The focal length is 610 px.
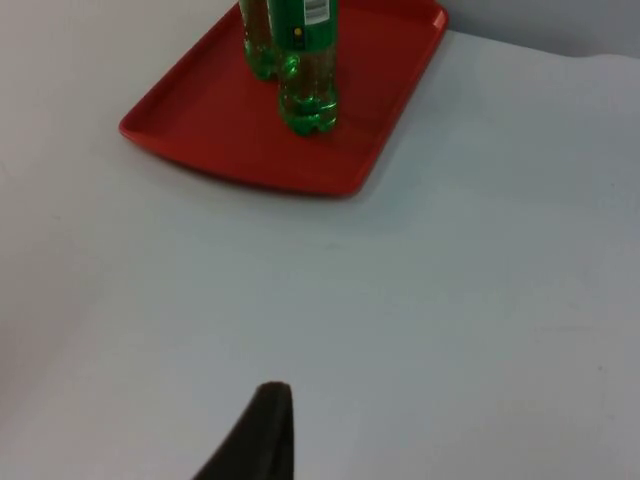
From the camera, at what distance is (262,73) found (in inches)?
26.41

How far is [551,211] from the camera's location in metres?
0.53

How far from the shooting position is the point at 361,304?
1.560 ft

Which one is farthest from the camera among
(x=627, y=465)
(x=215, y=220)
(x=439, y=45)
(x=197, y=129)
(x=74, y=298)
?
(x=439, y=45)

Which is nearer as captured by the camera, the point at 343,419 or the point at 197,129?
the point at 343,419

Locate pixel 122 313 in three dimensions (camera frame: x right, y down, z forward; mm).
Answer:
(-153, 44, 478)

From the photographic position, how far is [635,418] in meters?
0.41

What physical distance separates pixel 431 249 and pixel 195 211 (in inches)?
8.34

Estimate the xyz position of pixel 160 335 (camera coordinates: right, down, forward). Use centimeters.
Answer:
(-12.0, 5.9, 46.4)

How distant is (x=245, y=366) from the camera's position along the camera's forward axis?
44.3 cm

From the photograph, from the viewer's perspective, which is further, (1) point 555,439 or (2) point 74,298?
(2) point 74,298

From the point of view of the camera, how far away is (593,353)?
441mm

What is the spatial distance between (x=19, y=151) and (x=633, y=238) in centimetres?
57.4

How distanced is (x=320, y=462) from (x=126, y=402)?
14.3 cm

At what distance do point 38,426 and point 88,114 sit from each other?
35.5 cm

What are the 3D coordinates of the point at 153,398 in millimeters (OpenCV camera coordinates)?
(-116, 99, 430)

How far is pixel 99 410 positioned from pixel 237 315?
0.385ft

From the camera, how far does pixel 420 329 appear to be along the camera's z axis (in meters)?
0.46

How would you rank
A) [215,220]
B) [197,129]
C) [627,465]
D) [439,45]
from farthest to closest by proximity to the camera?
1. [439,45]
2. [197,129]
3. [215,220]
4. [627,465]

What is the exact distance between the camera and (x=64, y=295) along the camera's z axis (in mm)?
492

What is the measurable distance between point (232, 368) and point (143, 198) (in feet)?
0.67

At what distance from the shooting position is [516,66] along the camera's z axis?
679 mm

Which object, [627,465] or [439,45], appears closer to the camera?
[627,465]
